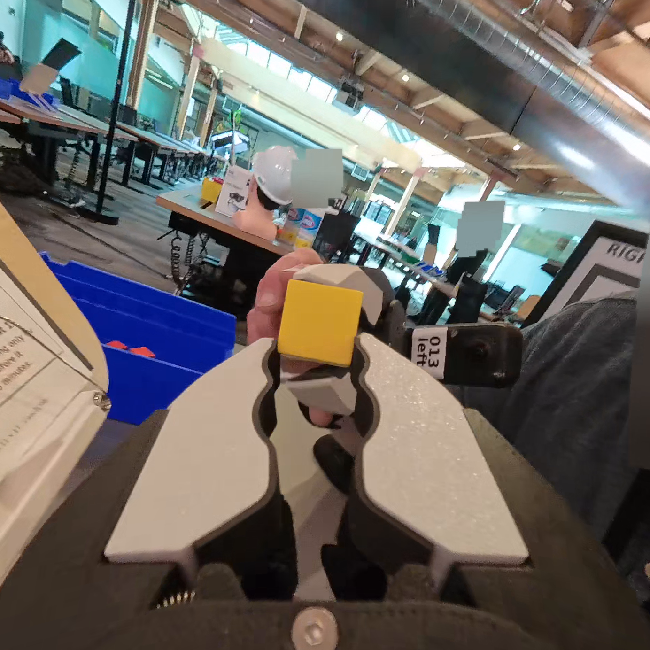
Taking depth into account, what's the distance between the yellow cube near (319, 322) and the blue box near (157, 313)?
20.9 in
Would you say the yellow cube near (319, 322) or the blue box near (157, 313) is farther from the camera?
the blue box
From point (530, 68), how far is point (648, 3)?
30.6 in
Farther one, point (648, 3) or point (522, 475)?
point (648, 3)
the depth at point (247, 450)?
3.1 in
